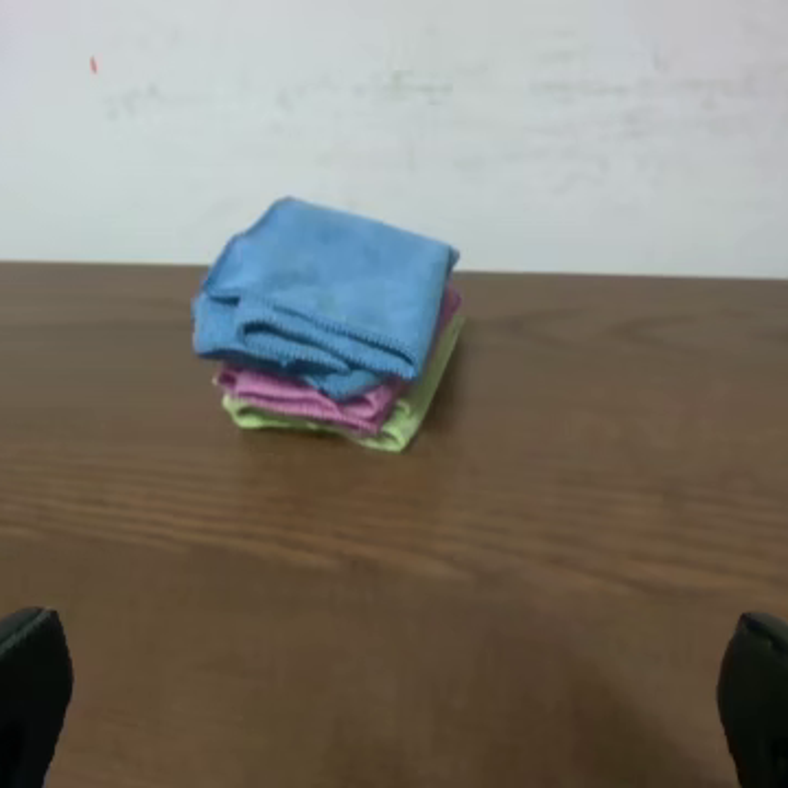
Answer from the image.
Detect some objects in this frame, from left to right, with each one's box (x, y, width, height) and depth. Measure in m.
blue folded cloth: [193, 197, 264, 204], 0.382 m
purple folded cloth: [215, 287, 247, 149], 0.384 m
green folded cloth: [223, 315, 241, 138], 0.405 m

